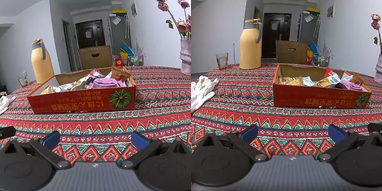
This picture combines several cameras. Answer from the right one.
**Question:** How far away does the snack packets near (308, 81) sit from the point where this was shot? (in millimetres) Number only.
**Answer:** 387

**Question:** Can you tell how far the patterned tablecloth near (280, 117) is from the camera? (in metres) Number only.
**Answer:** 0.272

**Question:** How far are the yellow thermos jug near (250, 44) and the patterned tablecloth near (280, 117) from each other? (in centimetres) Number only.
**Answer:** 48.7

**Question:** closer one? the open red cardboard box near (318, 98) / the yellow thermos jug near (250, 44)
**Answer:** open red cardboard box

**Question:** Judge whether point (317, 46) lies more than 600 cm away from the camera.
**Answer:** no

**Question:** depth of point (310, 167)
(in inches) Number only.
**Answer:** 1.9

